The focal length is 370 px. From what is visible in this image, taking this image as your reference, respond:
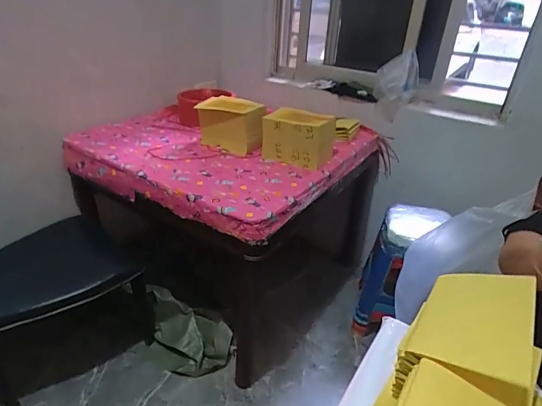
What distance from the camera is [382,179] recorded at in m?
2.070

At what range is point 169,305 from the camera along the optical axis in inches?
67.44

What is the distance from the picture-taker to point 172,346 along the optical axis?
65.01 inches

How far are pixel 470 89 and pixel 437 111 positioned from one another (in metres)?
0.150

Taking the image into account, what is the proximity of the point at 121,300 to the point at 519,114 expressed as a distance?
1968 millimetres

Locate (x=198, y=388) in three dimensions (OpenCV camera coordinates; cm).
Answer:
(-29.3, 75.2, 151.1)

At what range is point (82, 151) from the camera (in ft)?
4.806

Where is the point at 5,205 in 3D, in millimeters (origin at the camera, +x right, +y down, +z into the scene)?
(-1194, 12, 1676)

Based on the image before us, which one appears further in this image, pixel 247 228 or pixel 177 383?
pixel 177 383

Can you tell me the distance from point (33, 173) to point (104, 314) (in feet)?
2.276

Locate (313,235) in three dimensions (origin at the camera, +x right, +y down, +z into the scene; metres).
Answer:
(0.236, 0.177, 2.055)

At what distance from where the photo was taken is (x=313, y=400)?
4.755 ft

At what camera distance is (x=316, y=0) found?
100.29 inches

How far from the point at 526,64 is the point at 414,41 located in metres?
0.510

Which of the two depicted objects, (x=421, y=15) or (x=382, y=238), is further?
(x=421, y=15)

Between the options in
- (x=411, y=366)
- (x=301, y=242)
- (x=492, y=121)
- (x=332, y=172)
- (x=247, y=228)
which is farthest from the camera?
(x=301, y=242)

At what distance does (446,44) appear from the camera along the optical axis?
69.49 inches

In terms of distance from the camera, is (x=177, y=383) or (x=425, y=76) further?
(x=425, y=76)

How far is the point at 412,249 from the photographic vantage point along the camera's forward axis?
1.319 meters

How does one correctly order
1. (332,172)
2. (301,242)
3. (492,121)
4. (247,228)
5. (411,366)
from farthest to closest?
1. (301,242)
2. (492,121)
3. (332,172)
4. (247,228)
5. (411,366)

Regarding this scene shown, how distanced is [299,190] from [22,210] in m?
1.287

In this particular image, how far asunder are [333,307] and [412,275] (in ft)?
2.558

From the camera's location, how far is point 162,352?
1.638 metres
